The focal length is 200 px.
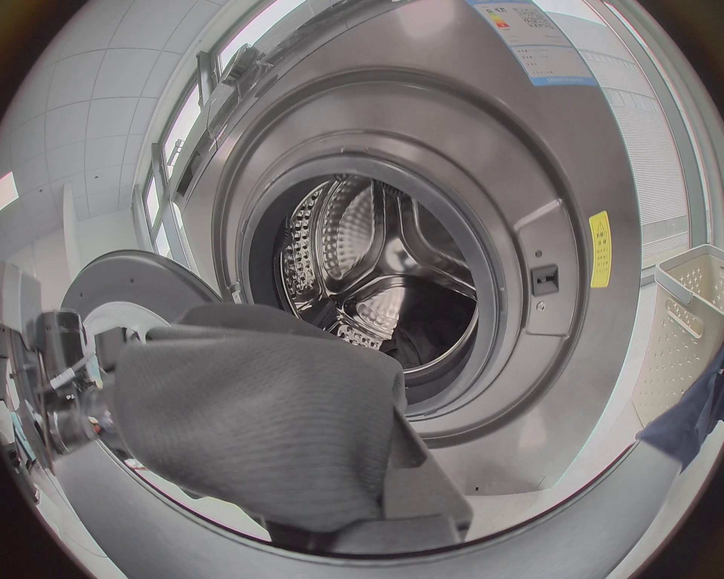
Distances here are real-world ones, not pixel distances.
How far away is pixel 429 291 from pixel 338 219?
29.7 centimetres

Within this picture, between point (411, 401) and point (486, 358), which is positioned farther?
point (411, 401)

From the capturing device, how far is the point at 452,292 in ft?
1.412

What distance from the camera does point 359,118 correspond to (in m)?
0.128

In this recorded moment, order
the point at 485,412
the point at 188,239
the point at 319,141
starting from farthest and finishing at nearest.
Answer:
the point at 188,239 > the point at 485,412 > the point at 319,141

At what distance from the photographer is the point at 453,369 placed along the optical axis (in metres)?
0.213

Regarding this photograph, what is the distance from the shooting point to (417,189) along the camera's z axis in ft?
0.426

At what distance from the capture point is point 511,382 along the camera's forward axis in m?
0.150

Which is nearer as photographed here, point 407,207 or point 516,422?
point 516,422

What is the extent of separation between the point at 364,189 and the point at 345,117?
13.05 inches

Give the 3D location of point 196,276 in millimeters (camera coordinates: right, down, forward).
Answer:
(-269, -19, 257)

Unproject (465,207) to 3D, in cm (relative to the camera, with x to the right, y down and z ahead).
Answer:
(7.3, -5.7, 12.3)

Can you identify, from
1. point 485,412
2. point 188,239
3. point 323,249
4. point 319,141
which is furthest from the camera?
point 323,249

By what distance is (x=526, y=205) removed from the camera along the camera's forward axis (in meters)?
0.104

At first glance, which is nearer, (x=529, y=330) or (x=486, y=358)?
(x=529, y=330)

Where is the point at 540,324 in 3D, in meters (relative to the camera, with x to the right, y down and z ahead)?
(0.144, 0.029, 0.124)

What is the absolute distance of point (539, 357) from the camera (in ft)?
0.428

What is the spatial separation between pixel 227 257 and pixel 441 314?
1.492ft

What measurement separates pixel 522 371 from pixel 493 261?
0.111m

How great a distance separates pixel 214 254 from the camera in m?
0.269

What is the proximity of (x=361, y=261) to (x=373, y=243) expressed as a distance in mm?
60

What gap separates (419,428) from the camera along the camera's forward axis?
220 millimetres

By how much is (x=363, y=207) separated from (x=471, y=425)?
47.2cm
